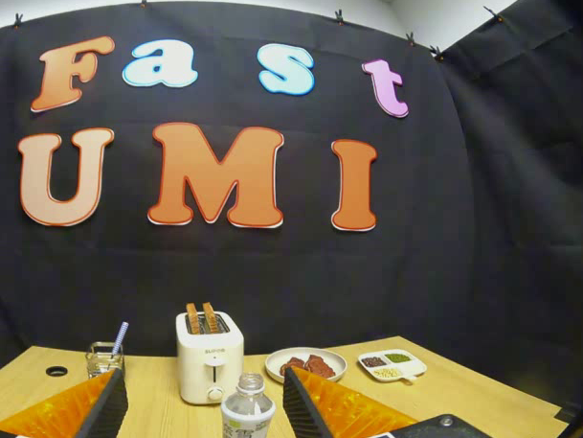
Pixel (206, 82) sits 79.2 centimeters from the camera.
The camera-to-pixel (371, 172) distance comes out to 91.5 centimeters.
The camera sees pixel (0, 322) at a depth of 54.2 centimeters.
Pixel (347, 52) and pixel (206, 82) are 57.2 centimeters apart.
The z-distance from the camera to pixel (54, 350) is 55.8 centimeters.
